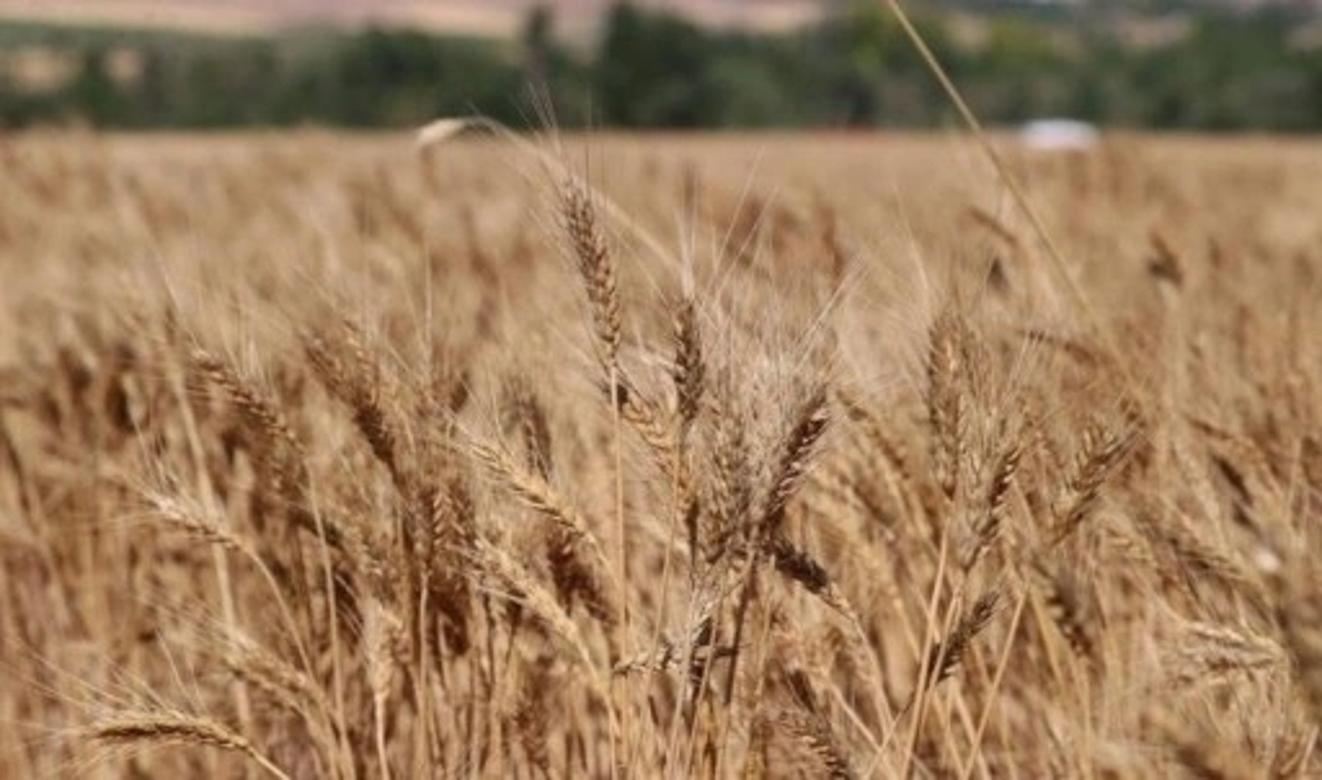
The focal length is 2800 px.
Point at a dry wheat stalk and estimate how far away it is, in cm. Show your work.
Position in the image: (595, 269)
Opposite edges: (571, 179), (615, 373)
Apparent size = √((615 − 571)² + (373 − 179)²) = 199 px
Physical size ≈ 8.5 cm
Distance = focal length × physical size ÷ apparent size = 2800 × 8.5 ÷ 199 = 119.6 cm
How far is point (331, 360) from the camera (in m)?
1.211
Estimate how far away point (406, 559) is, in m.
1.207
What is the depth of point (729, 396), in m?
1.190
